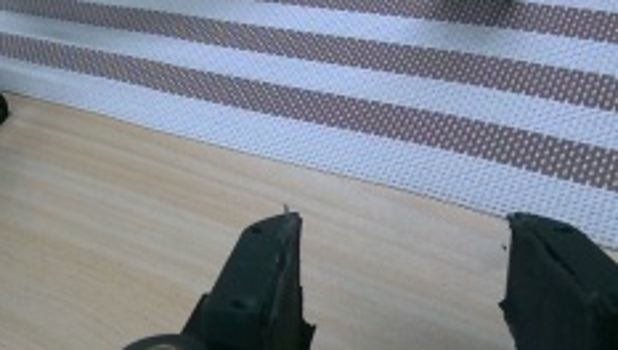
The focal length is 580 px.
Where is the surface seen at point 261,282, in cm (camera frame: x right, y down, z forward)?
(-0.6, 1.5, 7.8)

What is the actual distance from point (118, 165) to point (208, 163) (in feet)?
0.106

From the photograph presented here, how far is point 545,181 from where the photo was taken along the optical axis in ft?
0.447

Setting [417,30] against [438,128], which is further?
[417,30]

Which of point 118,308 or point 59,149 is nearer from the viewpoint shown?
point 118,308

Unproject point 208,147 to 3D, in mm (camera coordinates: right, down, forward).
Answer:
(-30, -8, 179)

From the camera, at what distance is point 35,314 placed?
16.4cm

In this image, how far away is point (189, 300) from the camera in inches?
5.92

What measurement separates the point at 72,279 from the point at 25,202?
4.0cm

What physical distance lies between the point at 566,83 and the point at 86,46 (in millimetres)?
173

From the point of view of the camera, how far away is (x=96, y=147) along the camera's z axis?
0.195 metres

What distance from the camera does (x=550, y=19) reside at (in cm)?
16.4

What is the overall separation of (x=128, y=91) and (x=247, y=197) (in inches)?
2.80

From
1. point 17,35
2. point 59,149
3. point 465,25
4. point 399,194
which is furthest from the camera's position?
point 17,35

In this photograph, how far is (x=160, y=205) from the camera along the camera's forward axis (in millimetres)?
172

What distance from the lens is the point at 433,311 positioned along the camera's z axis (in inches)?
5.03

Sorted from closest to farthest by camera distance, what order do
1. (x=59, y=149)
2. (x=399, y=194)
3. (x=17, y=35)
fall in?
(x=399, y=194)
(x=59, y=149)
(x=17, y=35)

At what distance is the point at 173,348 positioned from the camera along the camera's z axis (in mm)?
71

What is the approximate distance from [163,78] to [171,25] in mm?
27

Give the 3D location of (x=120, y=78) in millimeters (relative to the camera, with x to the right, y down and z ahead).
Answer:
(-66, -34, 212)

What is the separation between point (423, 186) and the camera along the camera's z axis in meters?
0.147

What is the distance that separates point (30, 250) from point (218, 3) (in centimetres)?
10.7

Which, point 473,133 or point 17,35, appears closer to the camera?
point 473,133
